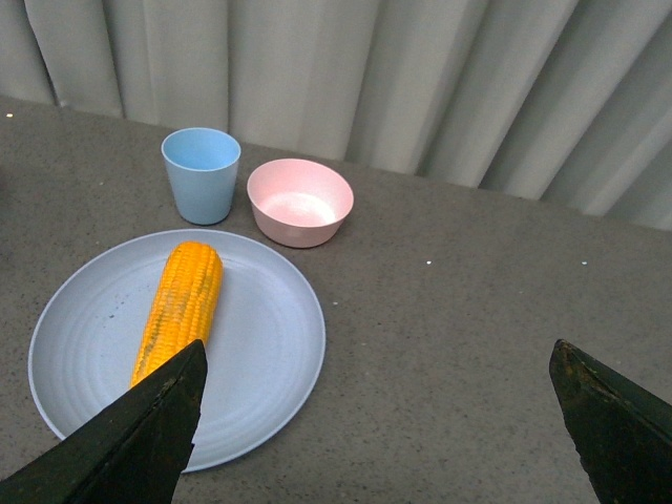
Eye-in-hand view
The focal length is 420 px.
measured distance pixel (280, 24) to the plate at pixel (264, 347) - 37.1 cm
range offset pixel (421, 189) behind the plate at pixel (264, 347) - 23.9 cm
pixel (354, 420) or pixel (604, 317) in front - pixel (354, 420)
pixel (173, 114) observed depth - 57.1 cm
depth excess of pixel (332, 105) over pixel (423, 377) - 17.0 cm
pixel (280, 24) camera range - 48.6 cm
